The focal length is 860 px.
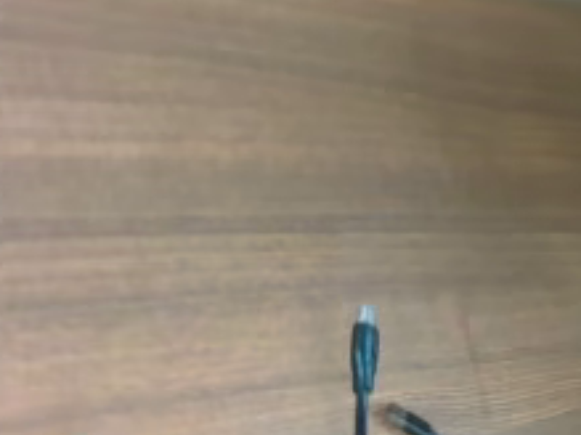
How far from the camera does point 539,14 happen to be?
804mm

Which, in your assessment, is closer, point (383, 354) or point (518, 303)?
point (383, 354)

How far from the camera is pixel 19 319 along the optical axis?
492 millimetres

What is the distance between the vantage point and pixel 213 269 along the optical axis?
544mm

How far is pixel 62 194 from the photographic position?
53.6 cm

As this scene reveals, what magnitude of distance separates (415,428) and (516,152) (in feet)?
0.874

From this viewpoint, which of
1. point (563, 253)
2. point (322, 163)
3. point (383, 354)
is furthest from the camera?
point (563, 253)

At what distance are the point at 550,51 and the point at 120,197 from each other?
43.6 cm

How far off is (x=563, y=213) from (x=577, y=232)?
19 millimetres

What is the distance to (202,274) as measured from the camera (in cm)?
54.1

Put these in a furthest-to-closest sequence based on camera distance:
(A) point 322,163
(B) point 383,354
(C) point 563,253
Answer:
1. (C) point 563,253
2. (A) point 322,163
3. (B) point 383,354

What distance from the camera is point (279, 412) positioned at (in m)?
0.514

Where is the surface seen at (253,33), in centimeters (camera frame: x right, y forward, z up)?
(-2.4, 65.0, 13.5)

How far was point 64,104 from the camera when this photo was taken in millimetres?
565

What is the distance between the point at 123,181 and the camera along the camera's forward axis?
0.553 meters

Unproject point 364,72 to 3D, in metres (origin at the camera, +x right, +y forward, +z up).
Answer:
(0.059, 0.674, 0.112)

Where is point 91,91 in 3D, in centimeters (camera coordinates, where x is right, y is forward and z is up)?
(-11.7, 57.7, 7.8)

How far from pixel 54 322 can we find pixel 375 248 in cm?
20.5

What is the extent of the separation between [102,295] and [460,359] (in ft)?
0.745

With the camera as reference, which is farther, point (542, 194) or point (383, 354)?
point (542, 194)

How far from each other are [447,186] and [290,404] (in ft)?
0.714

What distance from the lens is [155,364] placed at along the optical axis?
1.654ft

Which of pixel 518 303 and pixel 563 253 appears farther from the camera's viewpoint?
pixel 563 253
